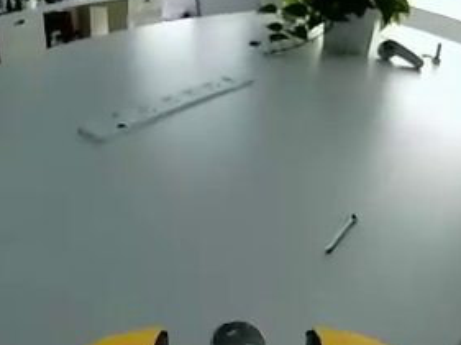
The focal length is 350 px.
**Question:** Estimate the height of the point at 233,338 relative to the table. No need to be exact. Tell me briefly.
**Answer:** It's 6 cm up.

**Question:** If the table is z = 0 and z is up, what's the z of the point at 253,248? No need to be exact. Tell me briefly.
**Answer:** It's 0 cm up.

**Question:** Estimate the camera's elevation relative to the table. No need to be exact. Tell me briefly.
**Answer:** It's 18 cm up.

